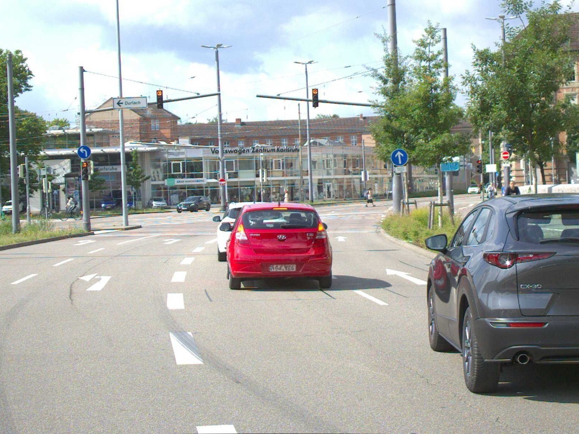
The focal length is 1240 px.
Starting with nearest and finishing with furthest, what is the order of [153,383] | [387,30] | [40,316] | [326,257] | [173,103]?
[153,383] → [40,316] → [326,257] → [387,30] → [173,103]

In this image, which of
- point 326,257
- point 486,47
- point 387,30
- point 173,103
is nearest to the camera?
point 326,257

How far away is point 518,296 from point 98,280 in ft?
50.4

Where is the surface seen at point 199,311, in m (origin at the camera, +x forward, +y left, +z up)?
(16.92, 1.23, -1.28)

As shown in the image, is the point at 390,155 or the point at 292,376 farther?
the point at 390,155

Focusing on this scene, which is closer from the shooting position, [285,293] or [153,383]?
[153,383]

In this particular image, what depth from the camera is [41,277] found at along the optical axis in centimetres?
2428

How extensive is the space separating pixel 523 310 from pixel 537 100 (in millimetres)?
14912

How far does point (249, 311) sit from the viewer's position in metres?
16.9

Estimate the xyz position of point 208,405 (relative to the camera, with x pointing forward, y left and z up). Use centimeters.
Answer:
(923, 60, -140)

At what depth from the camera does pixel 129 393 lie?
9.80 m

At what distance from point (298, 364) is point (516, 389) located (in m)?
2.80

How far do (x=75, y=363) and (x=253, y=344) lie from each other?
2.21 m

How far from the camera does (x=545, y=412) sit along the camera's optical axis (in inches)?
349

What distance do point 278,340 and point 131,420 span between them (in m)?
4.88

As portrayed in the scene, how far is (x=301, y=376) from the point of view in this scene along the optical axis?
1065cm

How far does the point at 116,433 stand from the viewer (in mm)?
8114

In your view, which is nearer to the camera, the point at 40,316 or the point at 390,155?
the point at 40,316

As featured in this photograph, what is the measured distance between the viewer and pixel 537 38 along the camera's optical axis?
24.0 meters

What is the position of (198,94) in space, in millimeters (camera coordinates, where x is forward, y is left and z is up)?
(54645, 3996, 5369)

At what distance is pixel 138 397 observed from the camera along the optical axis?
9.51 m

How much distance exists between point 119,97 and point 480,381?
151 feet

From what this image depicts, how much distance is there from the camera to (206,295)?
1959 centimetres
